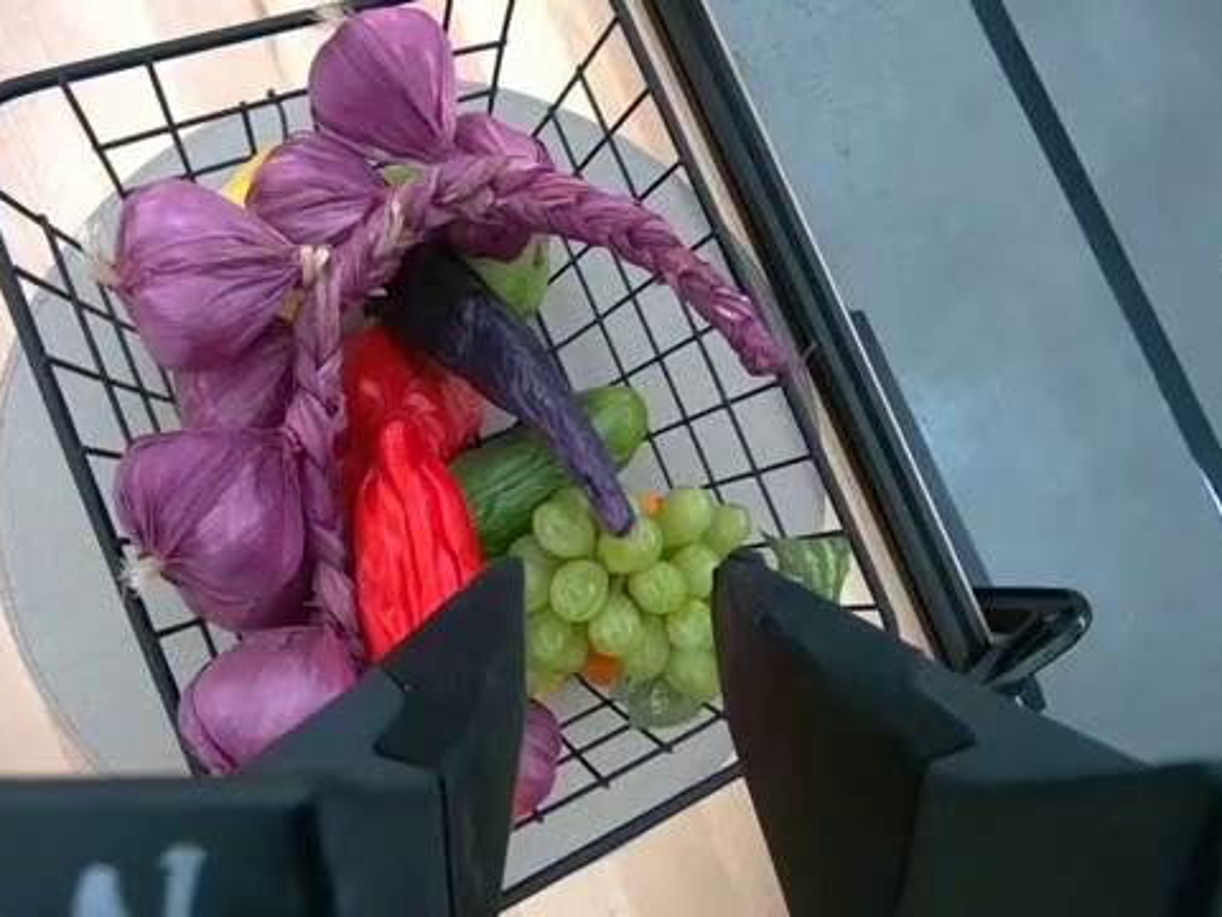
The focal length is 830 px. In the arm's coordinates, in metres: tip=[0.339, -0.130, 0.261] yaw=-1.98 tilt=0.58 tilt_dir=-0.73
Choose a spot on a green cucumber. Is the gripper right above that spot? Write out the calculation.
Green cucumber: at (510, 472)
Spot straight below the gripper: (445, 615)
Gap right in the image ~ 0.012 m
Gap up in the image ~ 0.048 m
Image right, in the arm's axes = (cos(yaw), sin(yaw)) = (cos(-1.98), sin(-1.98)) = (-0.398, -0.917)
Image up, in the arm's axes = (-sin(yaw), cos(yaw)) = (0.917, -0.398)
Move = gap right * image right + gap up * image up = 0.012 * (-0.398, -0.917) + 0.048 * (0.917, -0.398) = (0.039, -0.030) m
New position = tip + move = (0.339, -0.130) + (0.039, -0.030) = (0.378, -0.160) m
Distance to move = sqrt(0.039**2 + (-0.030)**2) = 0.049 m
Lined up (within 0.02 m)? 0.049 >= 0.02, so no
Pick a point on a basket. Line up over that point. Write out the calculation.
Basket: at (625, 785)
Spot straight below the gripper: (445, 615)
Gap right in the image ~ 0.086 m
Gap up in the image ~ -0.077 m
Image right, in the arm's axes = (cos(yaw), sin(yaw)) = (cos(-1.98), sin(-1.98)) = (-0.398, -0.917)
Image up, in the arm's axes = (-sin(yaw), cos(yaw)) = (0.917, -0.398)
Move = gap right * image right + gap up * image up = 0.086 * (-0.398, -0.917) + (-0.077) * (0.917, -0.398) = (-0.105, -0.048) m
New position = tip + move = (0.339, -0.130) + (-0.105, -0.048) = (0.234, -0.178) m
Distance to move = sqrt((-0.105)**2 + (-0.048)**2) = 0.115 m
Lined up before the move (within 0.02 m)? 0.115 >= 0.02, so no
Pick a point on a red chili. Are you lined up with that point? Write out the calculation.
Red chili: at (413, 531)
Spot straight below the gripper: (445, 615)
Gap right in the image ~ -0.021 m
Gap up in the image ~ 0.025 m
Image right, in the arm's axes = (cos(yaw), sin(yaw)) = (cos(-1.98), sin(-1.98)) = (-0.398, -0.917)
Image up, in the arm's axes = (-sin(yaw), cos(yaw)) = (0.917, -0.398)
Move = gap right * image right + gap up * image up = -0.021 * (-0.398, -0.917) + 0.025 * (0.917, -0.398) = (0.031, 0.009) m
New position = tip + move = (0.339, -0.130) + (0.031, 0.009) = (0.370, -0.121) m
Distance to move = sqrt(0.031**2 + 0.009**2) = 0.032 m
Lined up (within 0.02 m)? 0.032 >= 0.02, so no
